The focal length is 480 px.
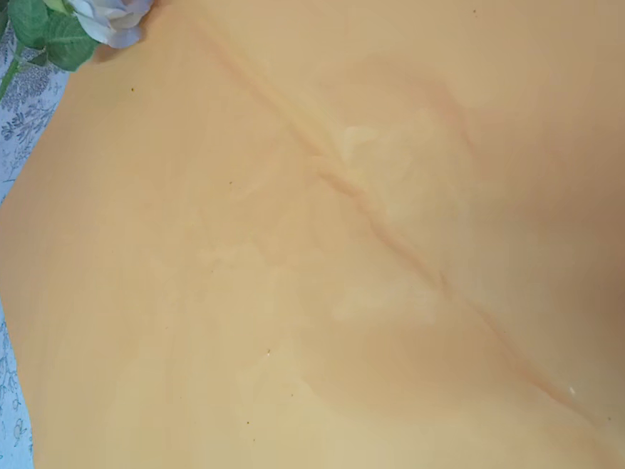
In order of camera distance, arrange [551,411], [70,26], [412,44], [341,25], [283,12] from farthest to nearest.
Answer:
[70,26] → [283,12] → [341,25] → [412,44] → [551,411]

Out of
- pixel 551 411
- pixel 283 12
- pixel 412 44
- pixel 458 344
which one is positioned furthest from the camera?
pixel 283 12

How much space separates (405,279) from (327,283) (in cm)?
3.9

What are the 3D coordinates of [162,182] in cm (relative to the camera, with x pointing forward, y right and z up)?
(31.5, -10.1, 3.2)

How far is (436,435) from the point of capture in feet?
0.61

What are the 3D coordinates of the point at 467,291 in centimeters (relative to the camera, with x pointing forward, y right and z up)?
(19.2, 6.0, -2.2)

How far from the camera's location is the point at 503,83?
203 millimetres

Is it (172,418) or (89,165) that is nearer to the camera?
(172,418)

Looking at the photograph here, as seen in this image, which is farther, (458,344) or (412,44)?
(412,44)

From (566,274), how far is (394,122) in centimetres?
9.6

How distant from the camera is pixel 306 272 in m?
0.23

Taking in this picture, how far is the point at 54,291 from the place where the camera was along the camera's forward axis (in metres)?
0.36

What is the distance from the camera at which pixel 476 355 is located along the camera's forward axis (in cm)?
18.4

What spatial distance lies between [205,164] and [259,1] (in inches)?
3.88

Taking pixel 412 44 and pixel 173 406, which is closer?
pixel 412 44

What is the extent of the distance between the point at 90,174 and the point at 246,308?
0.20 m

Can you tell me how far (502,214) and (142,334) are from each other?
0.22 metres

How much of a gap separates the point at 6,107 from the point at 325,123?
16.57 inches

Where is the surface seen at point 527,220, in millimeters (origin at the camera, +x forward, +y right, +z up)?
(185, 80, 5)

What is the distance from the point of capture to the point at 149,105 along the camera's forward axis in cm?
34.3

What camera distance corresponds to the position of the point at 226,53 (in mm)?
307

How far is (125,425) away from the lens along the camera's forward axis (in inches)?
11.19

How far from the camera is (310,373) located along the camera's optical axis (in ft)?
0.73
